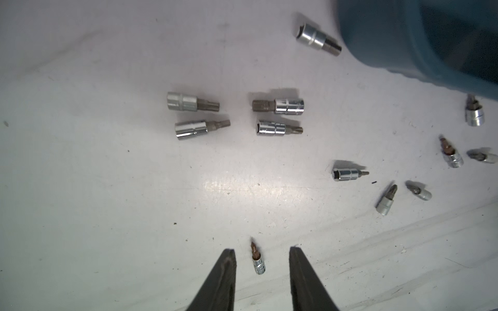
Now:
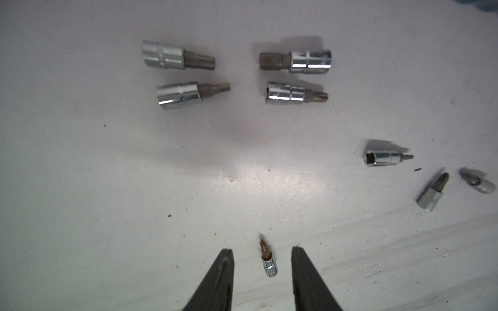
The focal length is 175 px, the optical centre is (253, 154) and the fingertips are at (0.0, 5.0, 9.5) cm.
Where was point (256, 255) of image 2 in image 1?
[247, 256]
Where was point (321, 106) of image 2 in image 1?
[298, 136]
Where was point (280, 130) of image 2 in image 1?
[267, 154]
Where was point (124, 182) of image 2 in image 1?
[139, 196]
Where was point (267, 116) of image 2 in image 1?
[257, 143]
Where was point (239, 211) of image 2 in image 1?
[233, 218]
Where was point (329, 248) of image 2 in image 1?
[308, 248]
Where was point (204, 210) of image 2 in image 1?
[205, 218]
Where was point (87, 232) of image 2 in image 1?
[101, 240]
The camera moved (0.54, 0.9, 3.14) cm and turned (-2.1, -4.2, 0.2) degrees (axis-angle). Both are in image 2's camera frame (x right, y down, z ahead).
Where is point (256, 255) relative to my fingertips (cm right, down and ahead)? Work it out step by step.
Match in image 1: (247, 256)
Lens distortion: small
Corrected for the turn = (247, 256) rotated by (2.1, 4.2, -0.2) degrees = (260, 248)
Disparity in y = 248 - 255 = -7 px, too small to triangulate
Estimated depth ≈ 16.2 cm
Right of the camera ≈ 0.3 cm
Down from the camera ≈ 8.8 cm
From the fingertips = (right, down, depth) - fingertips = (0.3, 8.8, 16.2) - (0.0, 5.0, 9.5) = (0.3, 3.8, 6.7) cm
If I closed now, would that point be between the fingertips? no
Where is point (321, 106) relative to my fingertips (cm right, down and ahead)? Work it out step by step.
Match in image 1: (298, 136)
Lens distortion: small
Corrected for the turn = (298, 136) rotated by (2.1, 4.2, -0.2) degrees = (312, 129)
Disparity in y = 129 - 106 = 23 px
Pixels from centre = 129 - 154 = -25 px
Depth = (focal length · move down - pixels from centre · move ahead) / disparity = (175 · 0.9 - (-25) · 3.14) / 23 = (157.5 - (-78.5)) / 23 = 236 / 23 = 10.3 cm
Right of the camera = (x - centre x) · depth / focal length = (321 - 253) · 10.3 / 175 = 4.0 cm
Down from the camera = (y - centre y) · depth / focal length = (106 - 154) · 10.3 / 175 = -2.8 cm
From the fingertips = (right, down, depth) - fingertips = (4.0, -2.8, 10.3) - (0.0, 5.0, 9.5) = (4.0, -7.8, 0.8) cm
If I closed now, would that point be between the fingertips? no
